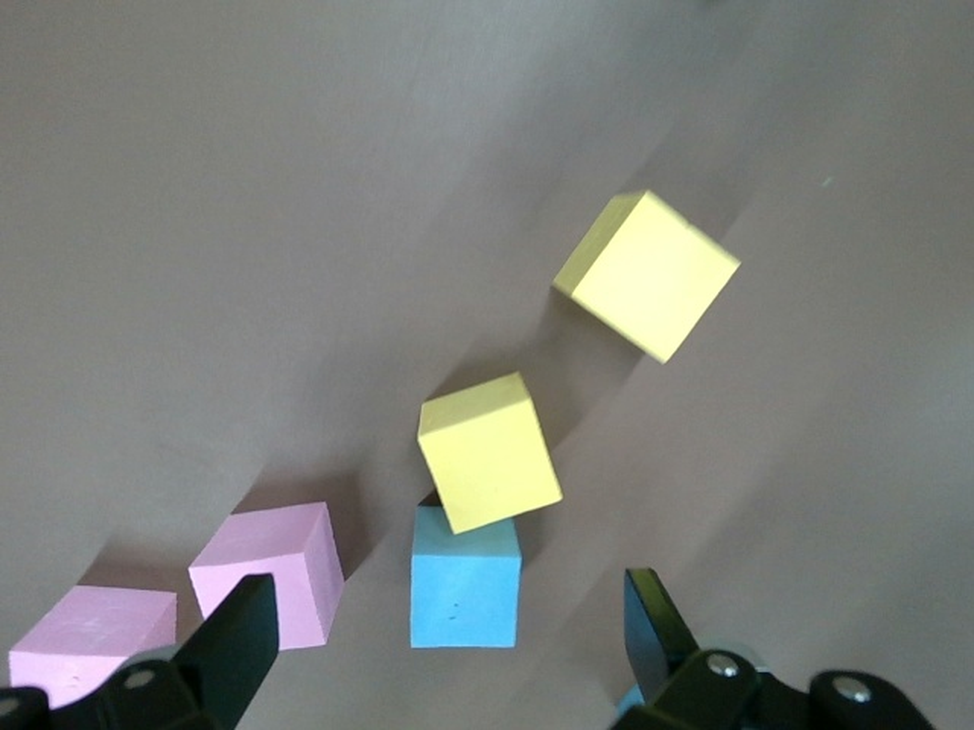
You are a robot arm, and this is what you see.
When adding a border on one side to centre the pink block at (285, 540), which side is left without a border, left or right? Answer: right
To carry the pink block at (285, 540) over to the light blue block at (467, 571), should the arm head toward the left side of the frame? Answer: no
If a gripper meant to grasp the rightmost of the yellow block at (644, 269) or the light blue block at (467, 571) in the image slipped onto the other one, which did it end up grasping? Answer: the light blue block
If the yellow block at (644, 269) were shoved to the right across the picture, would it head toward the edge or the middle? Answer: the edge
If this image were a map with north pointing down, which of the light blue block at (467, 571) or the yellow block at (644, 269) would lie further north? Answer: the light blue block
